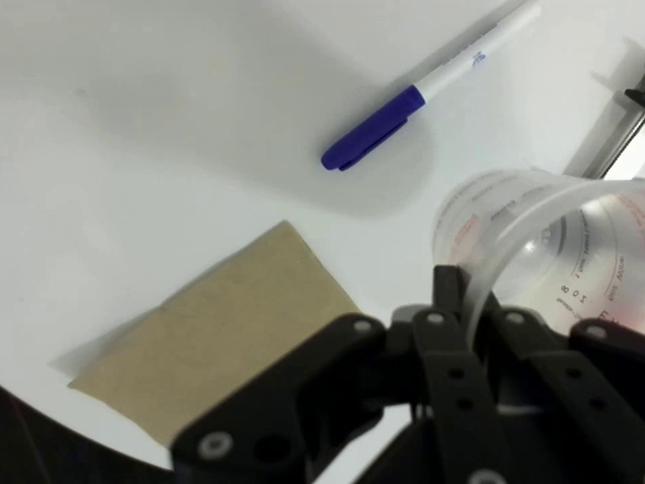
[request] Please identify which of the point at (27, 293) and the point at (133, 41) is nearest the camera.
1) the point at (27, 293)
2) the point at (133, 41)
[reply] 2)
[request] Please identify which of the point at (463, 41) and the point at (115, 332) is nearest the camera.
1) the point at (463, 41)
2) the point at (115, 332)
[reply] 1)
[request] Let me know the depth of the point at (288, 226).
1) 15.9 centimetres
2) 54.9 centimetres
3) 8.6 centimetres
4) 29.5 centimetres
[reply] 4)
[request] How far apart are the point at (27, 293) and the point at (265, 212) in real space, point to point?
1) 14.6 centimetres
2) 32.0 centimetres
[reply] 1)
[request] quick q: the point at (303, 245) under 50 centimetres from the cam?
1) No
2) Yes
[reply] 2)
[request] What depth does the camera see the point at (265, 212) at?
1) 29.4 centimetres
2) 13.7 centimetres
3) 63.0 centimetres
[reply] 1)
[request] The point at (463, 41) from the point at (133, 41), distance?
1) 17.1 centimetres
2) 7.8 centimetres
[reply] 1)
